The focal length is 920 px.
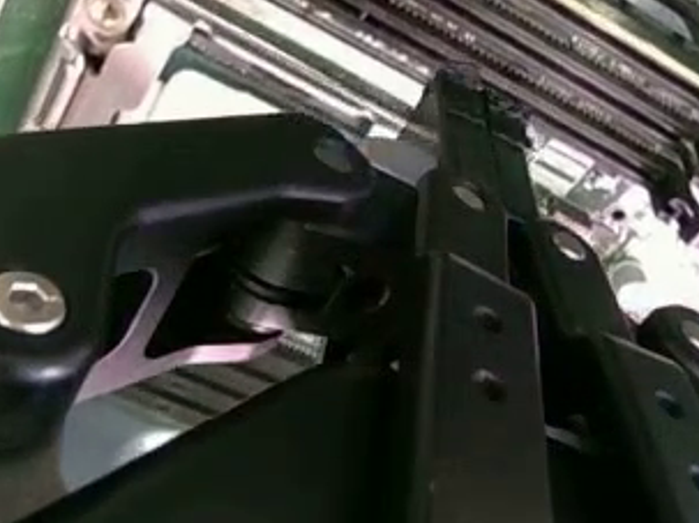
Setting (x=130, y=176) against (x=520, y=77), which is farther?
(x=520, y=77)

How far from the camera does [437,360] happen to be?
0.082 metres

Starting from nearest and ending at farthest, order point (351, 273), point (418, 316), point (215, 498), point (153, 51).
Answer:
1. point (215, 498)
2. point (418, 316)
3. point (351, 273)
4. point (153, 51)

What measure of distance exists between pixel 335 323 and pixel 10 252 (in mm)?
43

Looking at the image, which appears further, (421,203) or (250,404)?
(421,203)

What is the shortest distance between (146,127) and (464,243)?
38mm

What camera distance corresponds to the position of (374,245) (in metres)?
0.111

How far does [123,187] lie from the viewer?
0.091m

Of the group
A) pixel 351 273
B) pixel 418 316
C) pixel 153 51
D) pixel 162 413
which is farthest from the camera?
pixel 162 413

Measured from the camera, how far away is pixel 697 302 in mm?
213

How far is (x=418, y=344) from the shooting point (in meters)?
0.085

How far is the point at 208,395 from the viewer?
24.0 centimetres

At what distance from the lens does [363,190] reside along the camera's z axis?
0.364ft

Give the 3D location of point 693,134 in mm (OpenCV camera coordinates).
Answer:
(68, -25, 178)

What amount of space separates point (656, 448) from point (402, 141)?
6.7 cm

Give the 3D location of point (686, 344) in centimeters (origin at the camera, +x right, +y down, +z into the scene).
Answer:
(4.2, 1.0, 11.3)

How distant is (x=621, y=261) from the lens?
0.207 meters

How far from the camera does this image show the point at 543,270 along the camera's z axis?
0.375ft

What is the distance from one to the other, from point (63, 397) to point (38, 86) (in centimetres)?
12.6

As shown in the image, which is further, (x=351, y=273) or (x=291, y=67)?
(x=291, y=67)

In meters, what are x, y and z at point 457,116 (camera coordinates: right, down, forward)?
(0.017, -0.023, 0.141)

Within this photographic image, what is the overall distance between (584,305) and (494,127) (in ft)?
0.140

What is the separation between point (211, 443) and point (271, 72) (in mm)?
116
